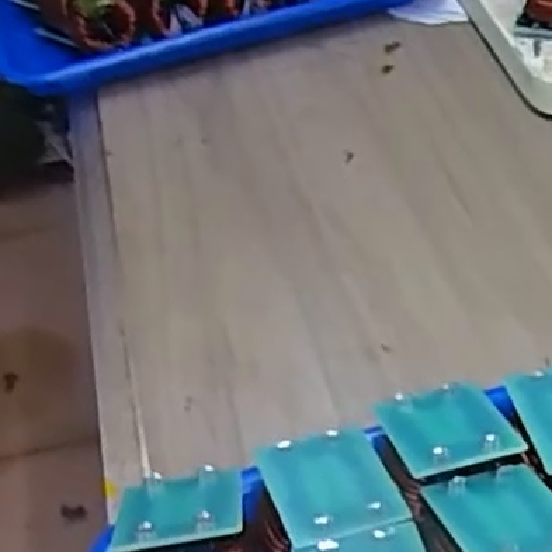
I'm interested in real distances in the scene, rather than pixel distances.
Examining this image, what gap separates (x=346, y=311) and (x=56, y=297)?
142.9 centimetres

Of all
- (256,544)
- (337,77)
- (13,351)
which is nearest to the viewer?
(256,544)

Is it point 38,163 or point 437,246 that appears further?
point 38,163

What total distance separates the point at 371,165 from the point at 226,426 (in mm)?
213

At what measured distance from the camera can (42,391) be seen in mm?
1481

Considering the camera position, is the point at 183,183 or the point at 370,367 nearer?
the point at 370,367

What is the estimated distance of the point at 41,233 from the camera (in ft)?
5.981

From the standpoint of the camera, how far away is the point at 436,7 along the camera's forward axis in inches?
28.21

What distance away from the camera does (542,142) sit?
23.16 inches

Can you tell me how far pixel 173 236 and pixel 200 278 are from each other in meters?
0.040

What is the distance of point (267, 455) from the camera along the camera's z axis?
0.358 metres

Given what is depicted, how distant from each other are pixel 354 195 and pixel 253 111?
115 millimetres

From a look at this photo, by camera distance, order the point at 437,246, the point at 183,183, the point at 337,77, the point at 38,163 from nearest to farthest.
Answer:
the point at 437,246 → the point at 183,183 → the point at 337,77 → the point at 38,163

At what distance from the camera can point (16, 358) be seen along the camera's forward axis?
5.061 feet

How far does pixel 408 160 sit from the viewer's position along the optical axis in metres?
0.577

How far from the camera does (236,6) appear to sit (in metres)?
0.683

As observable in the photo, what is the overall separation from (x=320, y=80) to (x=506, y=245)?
0.212m

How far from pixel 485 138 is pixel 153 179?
211mm

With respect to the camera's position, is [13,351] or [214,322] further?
[13,351]

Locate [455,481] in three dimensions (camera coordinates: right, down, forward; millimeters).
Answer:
(66, 76, 347)

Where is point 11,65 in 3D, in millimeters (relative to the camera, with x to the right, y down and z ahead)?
(-182, -145, 657)

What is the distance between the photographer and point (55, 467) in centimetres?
137.4

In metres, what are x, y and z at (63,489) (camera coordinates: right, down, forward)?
(-0.294, 0.296, 1.337)
